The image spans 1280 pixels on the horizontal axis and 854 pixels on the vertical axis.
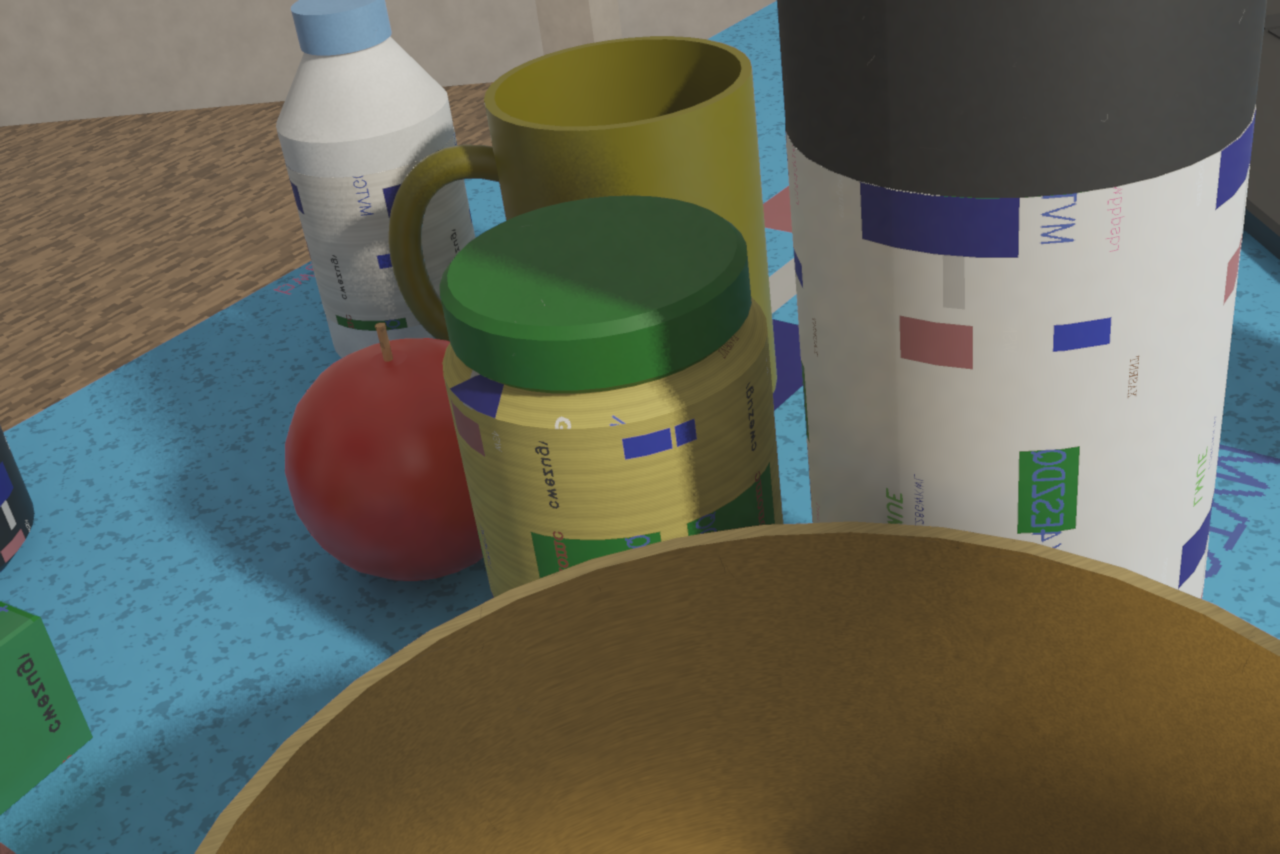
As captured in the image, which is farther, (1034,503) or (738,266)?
(738,266)

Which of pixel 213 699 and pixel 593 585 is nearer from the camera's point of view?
pixel 593 585

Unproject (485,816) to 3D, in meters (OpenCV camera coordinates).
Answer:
(-0.027, 0.067, 0.250)

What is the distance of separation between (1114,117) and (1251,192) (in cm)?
34.7

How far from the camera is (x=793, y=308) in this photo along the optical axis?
511mm

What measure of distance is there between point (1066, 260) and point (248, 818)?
14.4cm

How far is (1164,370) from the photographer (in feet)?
0.766

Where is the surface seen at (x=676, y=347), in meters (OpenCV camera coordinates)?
(0.007, -0.015, 0.279)

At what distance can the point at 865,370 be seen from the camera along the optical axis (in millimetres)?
244

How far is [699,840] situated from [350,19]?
294mm

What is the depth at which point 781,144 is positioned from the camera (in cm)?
64.0

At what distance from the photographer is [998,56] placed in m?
0.203

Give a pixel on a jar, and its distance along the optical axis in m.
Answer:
[608,383], 0.279 m

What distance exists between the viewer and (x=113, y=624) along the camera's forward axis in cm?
40.2

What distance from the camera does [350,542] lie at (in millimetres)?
374

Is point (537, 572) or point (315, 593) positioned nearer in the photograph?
point (537, 572)

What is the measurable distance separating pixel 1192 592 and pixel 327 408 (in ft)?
0.698

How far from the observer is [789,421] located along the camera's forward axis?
449mm
